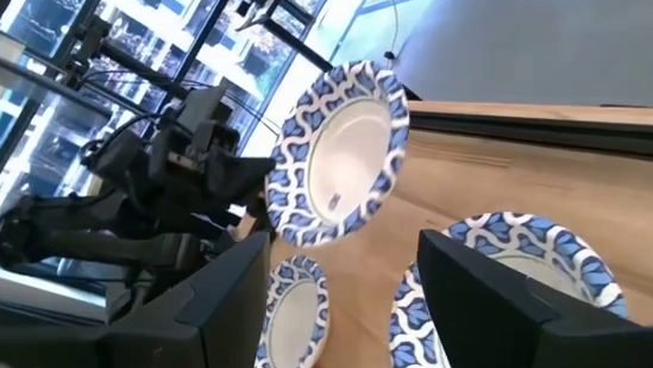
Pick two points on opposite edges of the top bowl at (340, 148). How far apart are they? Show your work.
Physical span: about 17.9 cm
Opposite edges: (302, 246), (374, 63)
Span in the image = sqrt((374 - 302)^2 + (246 - 63)^2) = 197 px
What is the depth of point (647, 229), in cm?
27.0
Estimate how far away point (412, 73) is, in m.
2.076
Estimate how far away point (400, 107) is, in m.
0.310
